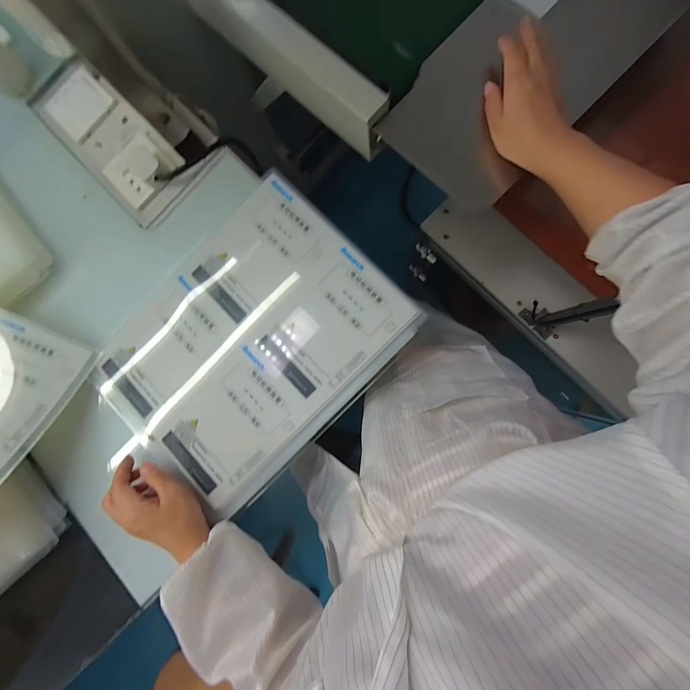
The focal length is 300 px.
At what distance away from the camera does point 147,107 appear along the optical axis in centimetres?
41.6

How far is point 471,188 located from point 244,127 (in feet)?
1.922

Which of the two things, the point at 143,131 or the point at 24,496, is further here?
the point at 143,131

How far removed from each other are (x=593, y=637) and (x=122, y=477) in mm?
456

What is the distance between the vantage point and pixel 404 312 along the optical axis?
0.379m

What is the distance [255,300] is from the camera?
406 mm

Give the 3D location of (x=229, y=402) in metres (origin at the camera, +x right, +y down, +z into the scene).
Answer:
(-0.151, 0.075, 0.398)

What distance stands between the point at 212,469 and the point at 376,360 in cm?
25.8

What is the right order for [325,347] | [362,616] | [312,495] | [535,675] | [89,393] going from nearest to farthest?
[535,675]
[362,616]
[325,347]
[89,393]
[312,495]

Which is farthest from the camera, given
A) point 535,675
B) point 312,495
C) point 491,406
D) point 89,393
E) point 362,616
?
point 312,495

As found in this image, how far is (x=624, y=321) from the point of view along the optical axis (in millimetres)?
273

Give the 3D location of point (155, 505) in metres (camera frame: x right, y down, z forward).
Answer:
(-0.223, 0.188, 0.358)

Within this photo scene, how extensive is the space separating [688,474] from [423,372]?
0.306 meters

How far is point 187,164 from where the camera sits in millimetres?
448

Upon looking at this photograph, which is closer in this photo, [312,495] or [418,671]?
[418,671]

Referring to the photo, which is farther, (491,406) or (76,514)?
(76,514)

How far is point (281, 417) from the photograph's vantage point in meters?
0.387

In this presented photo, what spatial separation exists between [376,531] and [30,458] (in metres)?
0.454

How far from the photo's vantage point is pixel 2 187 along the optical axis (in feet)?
1.523

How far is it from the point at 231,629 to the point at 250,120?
39.31 inches

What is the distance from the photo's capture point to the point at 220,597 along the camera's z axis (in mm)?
338

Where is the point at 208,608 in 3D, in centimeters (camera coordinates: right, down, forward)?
(-14.8, 28.7, 33.2)

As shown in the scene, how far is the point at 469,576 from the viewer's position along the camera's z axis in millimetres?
180
